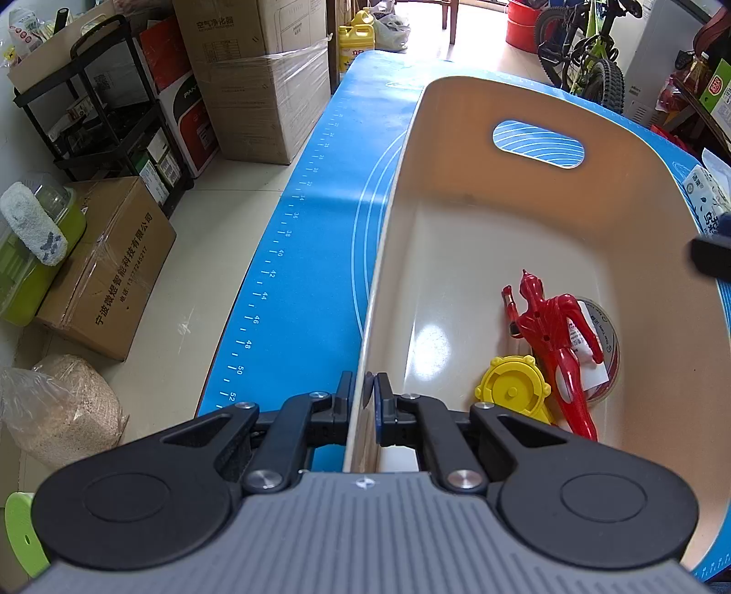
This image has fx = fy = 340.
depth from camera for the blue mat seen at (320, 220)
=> 27.9 cm
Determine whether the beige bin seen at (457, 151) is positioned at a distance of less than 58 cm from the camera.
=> Yes
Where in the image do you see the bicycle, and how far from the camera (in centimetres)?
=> (585, 55), 58.5 cm
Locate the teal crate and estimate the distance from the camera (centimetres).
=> No teal crate visible
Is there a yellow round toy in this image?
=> Yes
